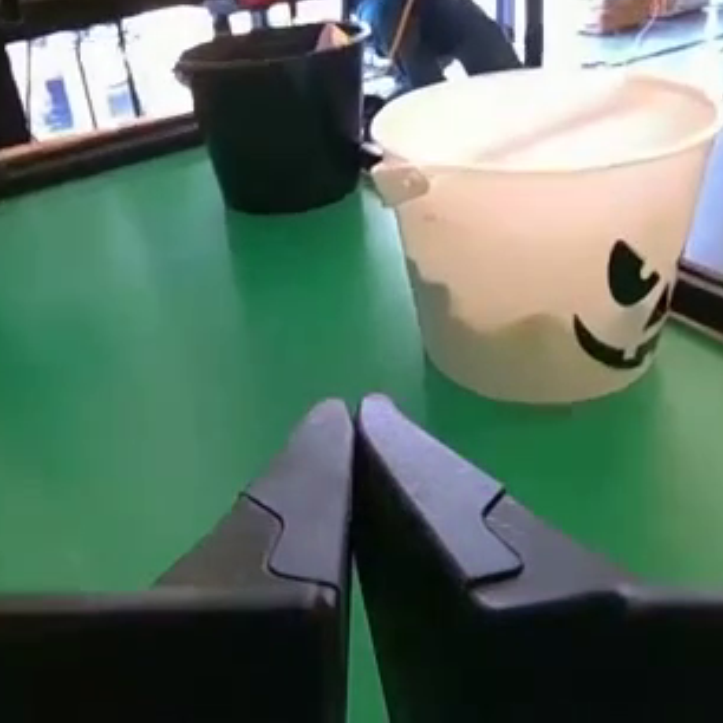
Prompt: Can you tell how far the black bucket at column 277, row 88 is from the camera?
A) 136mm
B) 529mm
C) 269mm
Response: B)

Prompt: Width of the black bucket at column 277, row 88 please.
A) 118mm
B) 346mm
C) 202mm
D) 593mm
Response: A)

